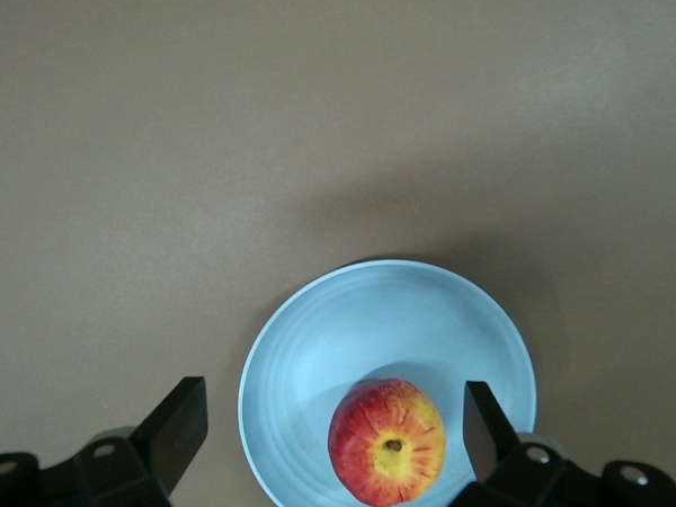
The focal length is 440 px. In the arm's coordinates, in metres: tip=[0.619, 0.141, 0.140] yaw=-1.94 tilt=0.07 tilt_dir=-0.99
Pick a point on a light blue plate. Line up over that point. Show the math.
Light blue plate: pixel (407, 320)
Going straight down, the gripper lands at: (341, 324)
Error right in the image ~ 0.046 m
Error up in the image ~ 0.002 m
Image right, in the arm's axes = (cos(yaw), sin(yaw)) = (cos(-1.94), sin(-1.94)) = (-0.361, -0.933)
Image up, in the arm's axes = (-sin(yaw), cos(yaw)) = (0.933, -0.361)
Move = error right * image right + error up * image up = 0.046 * (-0.361, -0.933) + 0.002 * (0.933, -0.361) = (-0.015, -0.044) m
New position = tip + move = (0.619, 0.141) + (-0.015, -0.044) = (0.604, 0.097) m
Distance to move = sqrt((-0.015)**2 + (-0.044)**2) = 0.046 m
Lined up to begin with (within 0.02 m)? 0.046 >= 0.02, so no
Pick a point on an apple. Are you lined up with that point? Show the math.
Apple: pixel (387, 436)
Going straight down, the gripper lands at: (341, 324)
Error right in the image ~ 0.026 m
Error up in the image ~ -0.055 m
Image right, in the arm's axes = (cos(yaw), sin(yaw)) = (cos(-1.94), sin(-1.94)) = (-0.361, -0.933)
Image up, in the arm's axes = (-sin(yaw), cos(yaw)) = (0.933, -0.361)
Move = error right * image right + error up * image up = 0.026 * (-0.361, -0.933) + (-0.055) * (0.933, -0.361) = (-0.061, -0.004) m
New position = tip + move = (0.619, 0.141) + (-0.061, -0.004) = (0.558, 0.137) m
Distance to move = sqrt((-0.061)**2 + (-0.004)**2) = 0.061 m
Lined up (within 0.02 m)? 0.061 >= 0.02, so no
